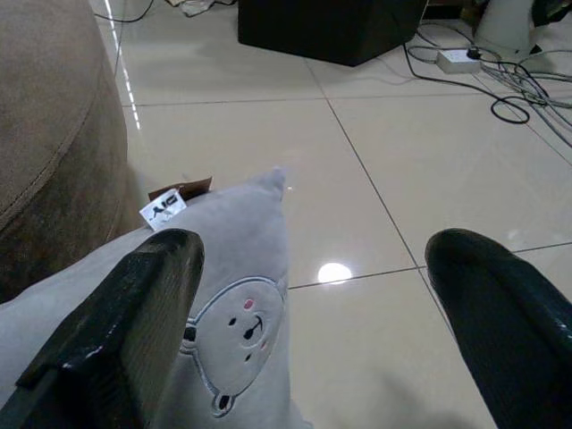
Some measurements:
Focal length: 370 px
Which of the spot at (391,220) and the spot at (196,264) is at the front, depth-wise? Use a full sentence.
Of the spot at (391,220) and the spot at (196,264), the lower depth value goes to the spot at (196,264).

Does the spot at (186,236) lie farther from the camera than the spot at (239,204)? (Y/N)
N

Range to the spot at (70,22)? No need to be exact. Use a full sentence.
From the lens, the spot at (70,22) is about 36 centimeters away.

